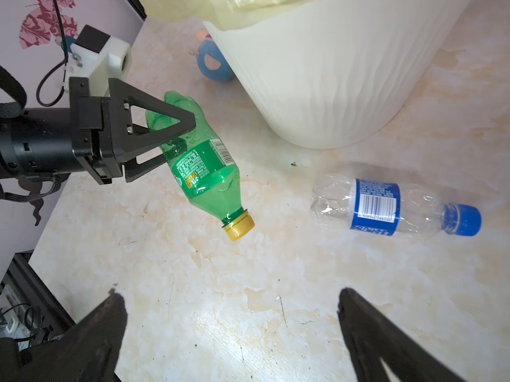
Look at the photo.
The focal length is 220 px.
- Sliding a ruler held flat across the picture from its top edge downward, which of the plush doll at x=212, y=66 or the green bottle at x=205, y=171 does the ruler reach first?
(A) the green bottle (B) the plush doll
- B
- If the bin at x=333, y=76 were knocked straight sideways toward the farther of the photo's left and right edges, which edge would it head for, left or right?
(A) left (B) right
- A
